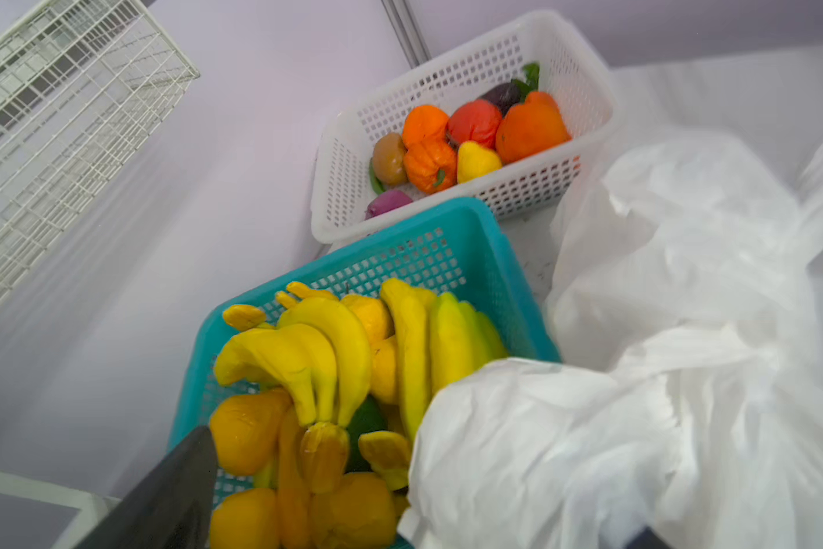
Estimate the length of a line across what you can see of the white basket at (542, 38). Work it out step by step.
Real span ≈ 35.2 cm
Edges: (311, 218), (608, 73)
Span in pixels = √((608 − 311)² + (218 − 73)²) = 331 px
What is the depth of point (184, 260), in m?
0.471
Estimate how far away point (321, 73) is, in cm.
60.0
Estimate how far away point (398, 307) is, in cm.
35.9
